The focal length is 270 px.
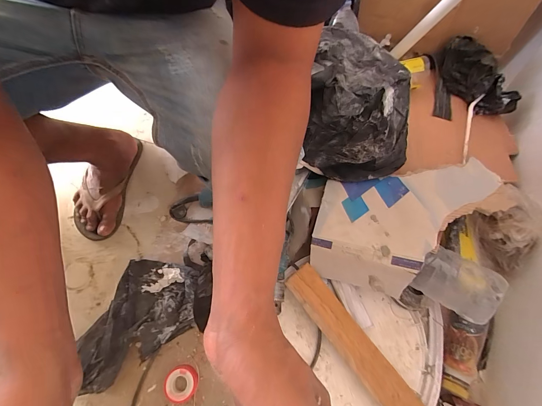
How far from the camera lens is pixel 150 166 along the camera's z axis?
25.81 inches

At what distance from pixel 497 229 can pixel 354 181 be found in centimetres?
26.2

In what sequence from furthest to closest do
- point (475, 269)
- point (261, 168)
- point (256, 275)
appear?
point (475, 269), point (261, 168), point (256, 275)

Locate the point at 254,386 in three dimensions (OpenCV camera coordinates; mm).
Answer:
(-10, 108, 162)

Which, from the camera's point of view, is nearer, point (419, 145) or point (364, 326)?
point (364, 326)

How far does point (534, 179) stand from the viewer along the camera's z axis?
1.809 ft

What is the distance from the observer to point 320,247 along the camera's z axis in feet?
1.582

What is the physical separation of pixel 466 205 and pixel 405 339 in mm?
262

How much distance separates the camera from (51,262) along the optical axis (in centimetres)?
23.8

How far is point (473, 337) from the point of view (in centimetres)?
47.0

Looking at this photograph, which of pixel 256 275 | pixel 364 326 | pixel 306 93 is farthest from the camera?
pixel 364 326

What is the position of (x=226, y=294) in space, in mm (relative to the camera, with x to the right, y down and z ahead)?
(-33, 67, 201)

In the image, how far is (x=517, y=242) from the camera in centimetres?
45.6

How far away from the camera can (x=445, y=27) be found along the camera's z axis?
0.632 metres

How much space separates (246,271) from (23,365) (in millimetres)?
172

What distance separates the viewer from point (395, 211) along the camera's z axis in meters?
0.486

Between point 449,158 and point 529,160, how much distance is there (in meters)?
0.175

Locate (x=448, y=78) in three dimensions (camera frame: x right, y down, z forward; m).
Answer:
(0.417, -0.294, 0.645)

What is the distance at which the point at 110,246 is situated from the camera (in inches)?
23.17

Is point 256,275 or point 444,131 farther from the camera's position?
point 444,131

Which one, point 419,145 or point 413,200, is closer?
point 413,200

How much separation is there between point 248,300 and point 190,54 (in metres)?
0.298

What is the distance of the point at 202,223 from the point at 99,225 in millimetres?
210
